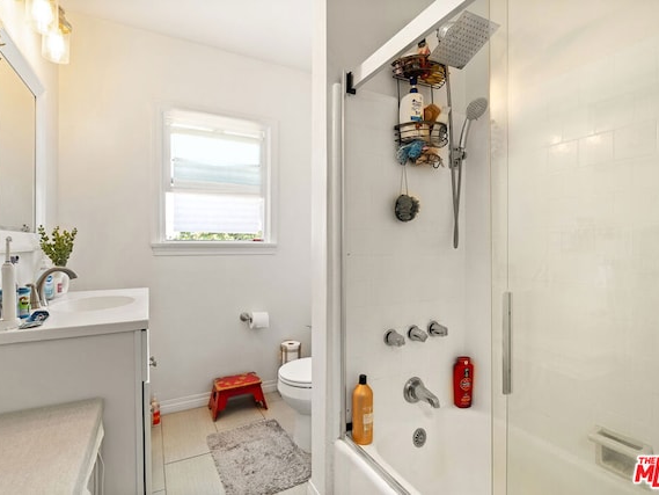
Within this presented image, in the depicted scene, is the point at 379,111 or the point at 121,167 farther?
the point at 121,167

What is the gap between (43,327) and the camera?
1.15 m

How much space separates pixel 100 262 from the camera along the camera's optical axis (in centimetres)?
218

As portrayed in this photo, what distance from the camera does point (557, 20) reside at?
1395 mm

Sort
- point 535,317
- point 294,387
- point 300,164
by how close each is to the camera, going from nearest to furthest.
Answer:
1. point 535,317
2. point 294,387
3. point 300,164

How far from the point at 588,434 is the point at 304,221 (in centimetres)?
215

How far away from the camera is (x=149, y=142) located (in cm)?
233

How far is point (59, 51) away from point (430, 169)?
1.97 meters

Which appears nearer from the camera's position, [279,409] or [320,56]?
[320,56]

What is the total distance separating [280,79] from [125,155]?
4.30 feet

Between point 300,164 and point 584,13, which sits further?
point 300,164

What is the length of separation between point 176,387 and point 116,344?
1348mm

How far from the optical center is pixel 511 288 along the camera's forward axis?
4.79 feet

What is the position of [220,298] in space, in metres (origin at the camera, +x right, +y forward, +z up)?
(-0.80, 2.55, -0.38)

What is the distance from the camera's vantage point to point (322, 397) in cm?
149

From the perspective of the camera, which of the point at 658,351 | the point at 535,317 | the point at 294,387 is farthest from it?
the point at 294,387

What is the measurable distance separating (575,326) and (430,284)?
1.89 feet

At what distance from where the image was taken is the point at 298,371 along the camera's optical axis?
6.60 feet

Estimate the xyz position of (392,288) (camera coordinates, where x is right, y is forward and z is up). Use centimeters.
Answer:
(28, 158, -18)

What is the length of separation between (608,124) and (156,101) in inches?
97.7

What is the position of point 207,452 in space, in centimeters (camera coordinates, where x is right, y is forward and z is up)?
(-68, 193, -114)

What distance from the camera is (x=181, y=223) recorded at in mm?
2488

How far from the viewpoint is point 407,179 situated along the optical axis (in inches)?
64.0
